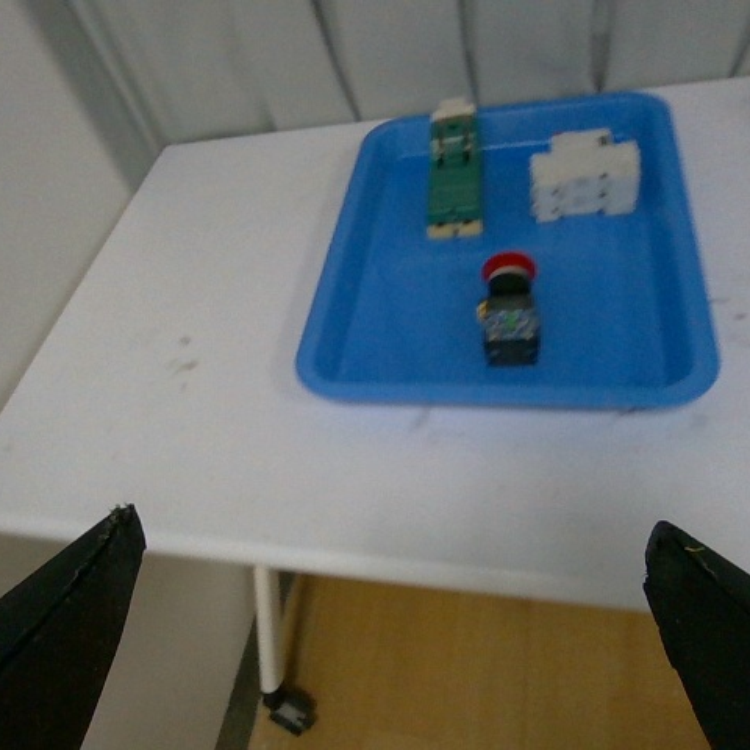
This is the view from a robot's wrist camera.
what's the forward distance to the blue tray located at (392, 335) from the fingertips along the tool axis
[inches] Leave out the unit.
13.9

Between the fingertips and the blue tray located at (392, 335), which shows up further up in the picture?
the blue tray located at (392, 335)

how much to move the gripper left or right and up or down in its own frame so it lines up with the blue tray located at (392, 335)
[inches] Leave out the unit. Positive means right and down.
1.6, 5.4

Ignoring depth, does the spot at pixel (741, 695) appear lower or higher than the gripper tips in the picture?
lower

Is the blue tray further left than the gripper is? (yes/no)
no

